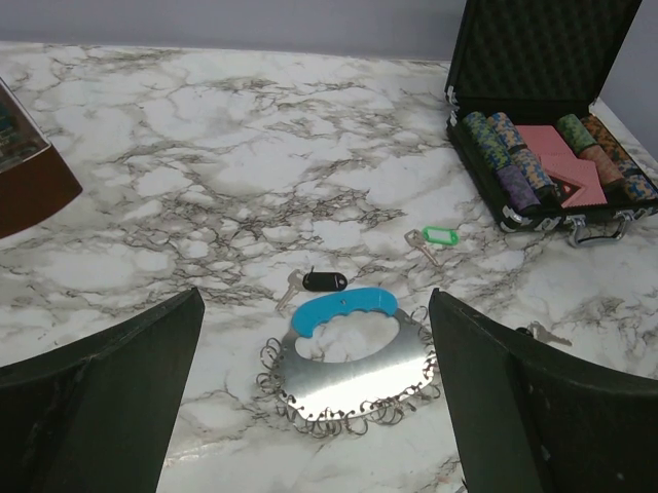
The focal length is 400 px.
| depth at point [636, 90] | 78 centimeters |
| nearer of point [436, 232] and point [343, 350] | point [343, 350] |
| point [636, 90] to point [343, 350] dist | 81 centimeters |
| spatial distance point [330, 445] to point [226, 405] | 10 centimeters |
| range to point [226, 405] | 34 centimeters |
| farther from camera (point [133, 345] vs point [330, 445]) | point [330, 445] |
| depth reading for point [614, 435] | 5 centimeters |
